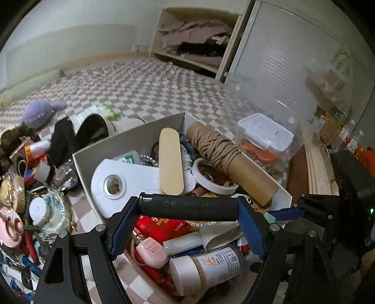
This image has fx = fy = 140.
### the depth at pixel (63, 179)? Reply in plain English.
The camera is separated from pixel (63, 179) by 7.6 in.

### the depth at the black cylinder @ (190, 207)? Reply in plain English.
The camera is separated from the black cylinder @ (190, 207) by 4.0 in.

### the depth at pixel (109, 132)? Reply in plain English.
The camera is separated from pixel (109, 132) by 9.9 in.

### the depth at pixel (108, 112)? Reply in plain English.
The camera is separated from pixel (108, 112) by 13.9 in.

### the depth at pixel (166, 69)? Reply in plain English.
The camera is separated from pixel (166, 69) by 35.9 in.

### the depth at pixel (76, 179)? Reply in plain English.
The camera is separated from pixel (76, 179) by 7.9 in.

